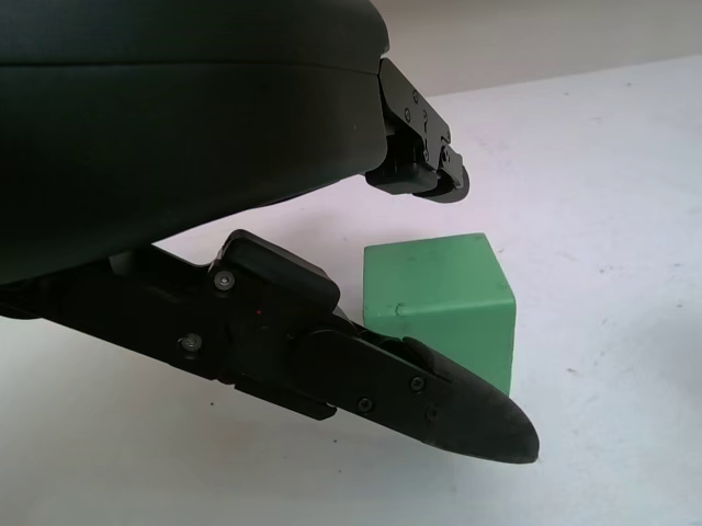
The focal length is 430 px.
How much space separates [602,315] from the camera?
0.639ft

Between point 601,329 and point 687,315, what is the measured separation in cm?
3.6

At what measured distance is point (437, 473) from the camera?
157mm

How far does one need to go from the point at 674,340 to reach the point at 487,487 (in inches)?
4.03

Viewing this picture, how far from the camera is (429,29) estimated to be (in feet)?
1.406

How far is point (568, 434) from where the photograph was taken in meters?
0.157

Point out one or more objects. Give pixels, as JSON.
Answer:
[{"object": "green block", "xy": [441, 306]}]

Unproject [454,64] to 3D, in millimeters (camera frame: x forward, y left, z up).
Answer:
(450, -110, 205)

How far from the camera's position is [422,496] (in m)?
0.151

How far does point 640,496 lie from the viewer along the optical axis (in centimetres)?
13.9

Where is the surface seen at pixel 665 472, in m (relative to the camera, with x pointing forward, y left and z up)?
(0.143, -0.105, -0.072)

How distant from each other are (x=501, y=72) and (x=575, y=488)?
416 millimetres

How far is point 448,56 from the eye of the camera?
0.446 m

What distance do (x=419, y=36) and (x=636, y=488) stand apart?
0.423 metres

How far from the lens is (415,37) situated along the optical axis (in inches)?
17.22
